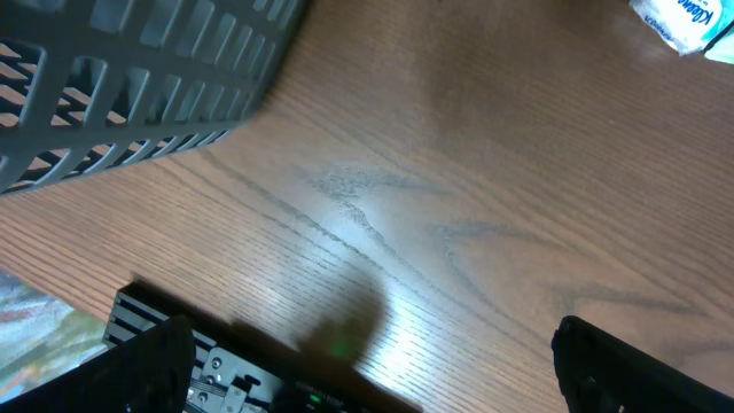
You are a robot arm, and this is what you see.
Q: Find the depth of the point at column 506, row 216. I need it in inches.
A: 11.7 inches
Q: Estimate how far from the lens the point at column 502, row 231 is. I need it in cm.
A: 30.0 centimeters
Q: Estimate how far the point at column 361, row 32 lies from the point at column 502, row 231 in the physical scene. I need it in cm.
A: 19.2 centimeters
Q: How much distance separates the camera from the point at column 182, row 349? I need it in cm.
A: 9.3 centimeters
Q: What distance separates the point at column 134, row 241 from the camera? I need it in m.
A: 0.351 meters
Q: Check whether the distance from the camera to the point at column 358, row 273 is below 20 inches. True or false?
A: true
